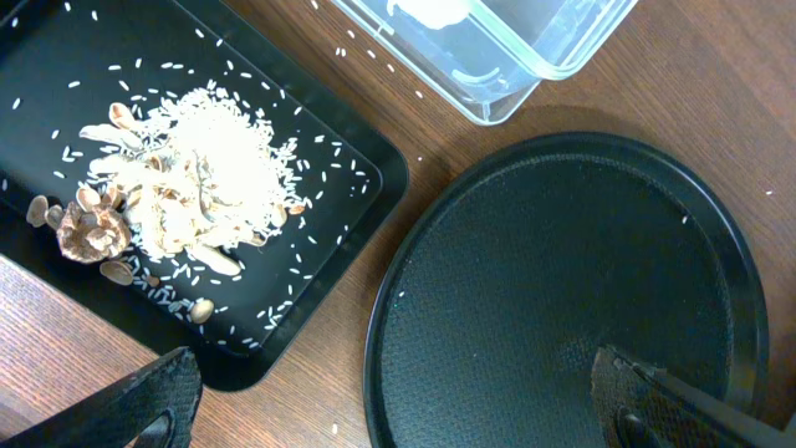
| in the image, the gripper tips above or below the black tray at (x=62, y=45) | below |
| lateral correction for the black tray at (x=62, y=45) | left |
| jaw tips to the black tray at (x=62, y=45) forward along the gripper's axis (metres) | 0.210 |
